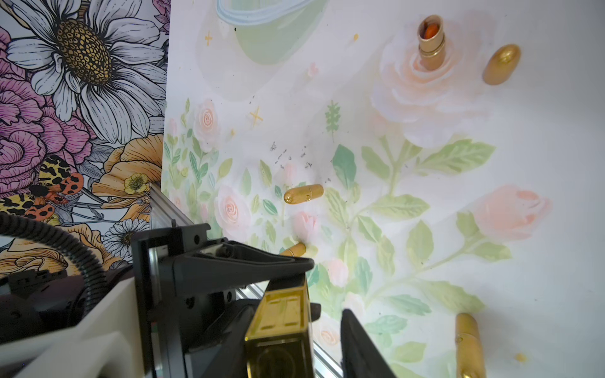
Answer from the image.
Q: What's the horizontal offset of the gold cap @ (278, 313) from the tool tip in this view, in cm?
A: 0.8 to the left
